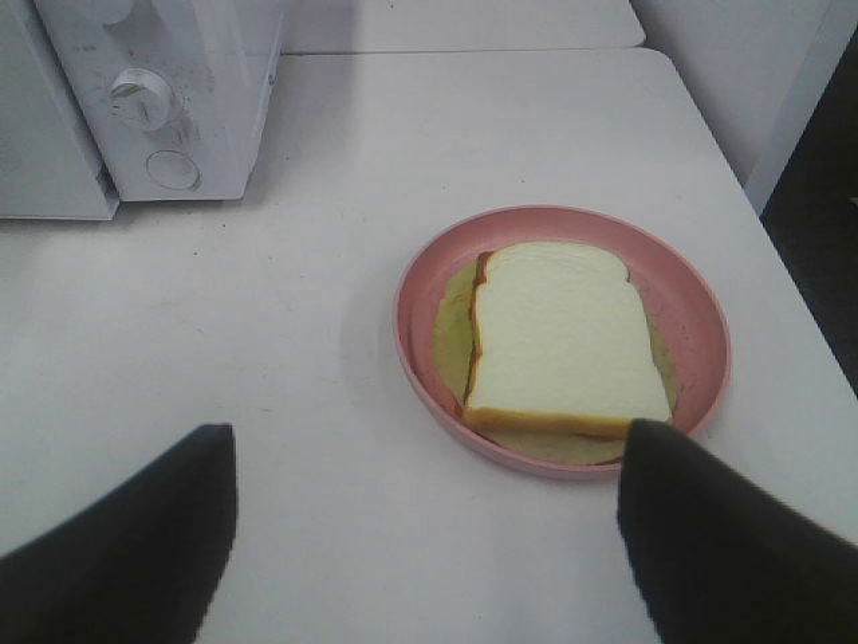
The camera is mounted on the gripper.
Looking at the sandwich at pixel (563, 337) and the round pink plate at pixel (697, 302), the one closer to the robot's fingers is the sandwich.
